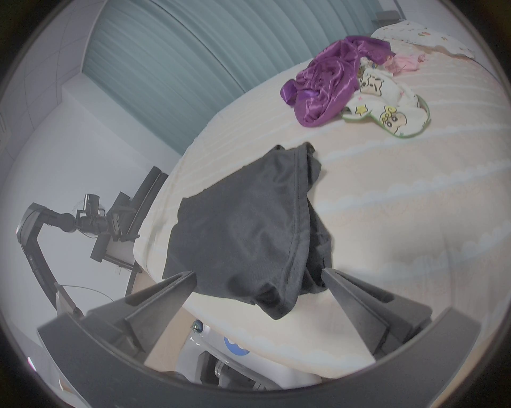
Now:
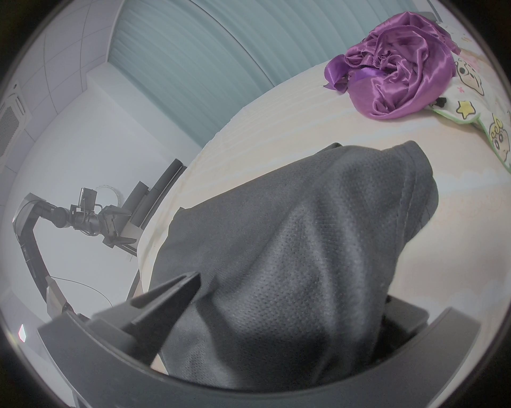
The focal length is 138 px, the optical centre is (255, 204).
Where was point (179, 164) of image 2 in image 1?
[157, 171]
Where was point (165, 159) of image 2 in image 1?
[144, 168]
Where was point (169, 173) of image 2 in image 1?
[149, 182]
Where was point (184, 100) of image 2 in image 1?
[159, 107]
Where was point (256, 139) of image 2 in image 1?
[234, 144]
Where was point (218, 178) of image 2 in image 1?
[209, 175]
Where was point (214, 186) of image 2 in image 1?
[207, 180]
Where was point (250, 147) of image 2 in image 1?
[230, 150]
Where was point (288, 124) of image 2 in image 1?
[256, 132]
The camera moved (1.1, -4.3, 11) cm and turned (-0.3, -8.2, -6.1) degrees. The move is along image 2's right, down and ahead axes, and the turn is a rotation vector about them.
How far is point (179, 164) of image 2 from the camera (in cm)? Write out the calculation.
Same point in image 1: (157, 171)
Lens distortion: too large to triangulate
Depth ≈ 201.6 cm
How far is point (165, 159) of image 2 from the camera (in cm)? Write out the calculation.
Same point in image 1: (144, 168)
Lens distortion: too large to triangulate
Depth ≈ 190.3 cm
